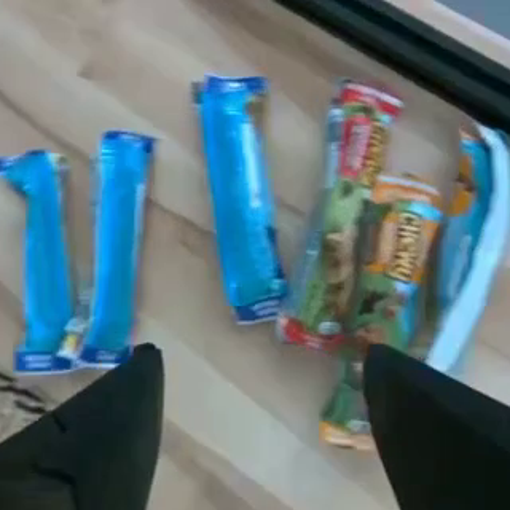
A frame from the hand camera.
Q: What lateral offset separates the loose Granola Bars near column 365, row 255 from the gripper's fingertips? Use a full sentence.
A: Compared with the fingertips, the loose Granola Bars near column 365, row 255 sits off to the side by 6 cm right.
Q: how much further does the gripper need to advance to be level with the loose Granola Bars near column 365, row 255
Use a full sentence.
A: Only counting the approach direction, the loose Granola Bars near column 365, row 255 is forward of the fingertip plane by 14 cm.
